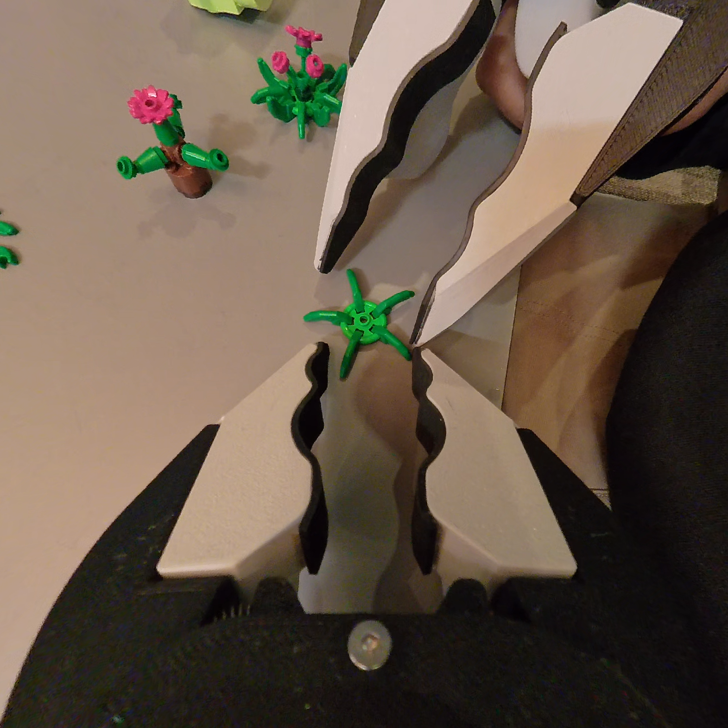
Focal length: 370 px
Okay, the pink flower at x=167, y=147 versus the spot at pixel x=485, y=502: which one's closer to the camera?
the spot at pixel x=485, y=502
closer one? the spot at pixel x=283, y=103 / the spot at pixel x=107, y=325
the spot at pixel x=107, y=325
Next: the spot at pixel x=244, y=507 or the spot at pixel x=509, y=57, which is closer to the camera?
the spot at pixel x=244, y=507
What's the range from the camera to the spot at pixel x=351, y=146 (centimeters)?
12.9 centimetres
